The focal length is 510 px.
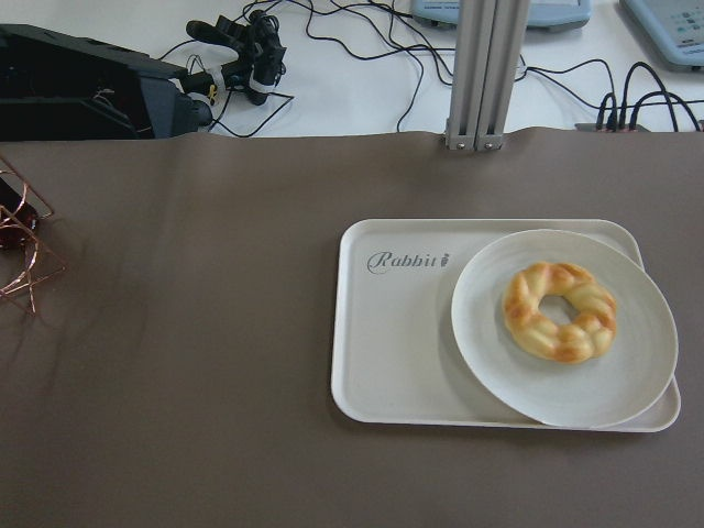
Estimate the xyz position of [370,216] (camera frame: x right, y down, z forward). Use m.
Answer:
(0.020, -0.058, 0.584)

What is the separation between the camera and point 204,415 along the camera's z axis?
46.8cm

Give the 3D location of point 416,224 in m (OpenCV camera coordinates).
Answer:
(0.071, -0.046, 0.565)

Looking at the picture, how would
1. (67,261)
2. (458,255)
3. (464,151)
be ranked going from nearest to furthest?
(458,255) → (67,261) → (464,151)

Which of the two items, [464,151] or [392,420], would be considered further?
[464,151]

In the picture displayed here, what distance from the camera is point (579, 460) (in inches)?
16.86

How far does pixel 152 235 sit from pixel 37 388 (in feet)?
0.641

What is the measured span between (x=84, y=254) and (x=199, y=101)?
378mm

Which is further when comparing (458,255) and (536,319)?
(458,255)

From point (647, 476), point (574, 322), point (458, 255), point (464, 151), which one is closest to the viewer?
point (647, 476)

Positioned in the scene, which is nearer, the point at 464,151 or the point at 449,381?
the point at 449,381

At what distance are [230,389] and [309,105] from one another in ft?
1.800

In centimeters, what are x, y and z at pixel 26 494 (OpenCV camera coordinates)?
(-28.1, 19.7, 43.9)

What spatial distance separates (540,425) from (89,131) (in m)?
0.675

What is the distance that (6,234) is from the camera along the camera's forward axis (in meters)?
0.595

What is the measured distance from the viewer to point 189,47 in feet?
3.196

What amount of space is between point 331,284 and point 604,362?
0.271m

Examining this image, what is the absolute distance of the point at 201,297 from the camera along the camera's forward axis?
1.764ft

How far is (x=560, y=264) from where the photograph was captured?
505 mm

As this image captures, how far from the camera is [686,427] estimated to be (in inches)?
17.27

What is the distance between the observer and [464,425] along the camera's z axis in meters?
0.447

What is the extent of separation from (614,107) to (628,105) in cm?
6.0

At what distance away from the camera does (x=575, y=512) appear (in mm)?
407
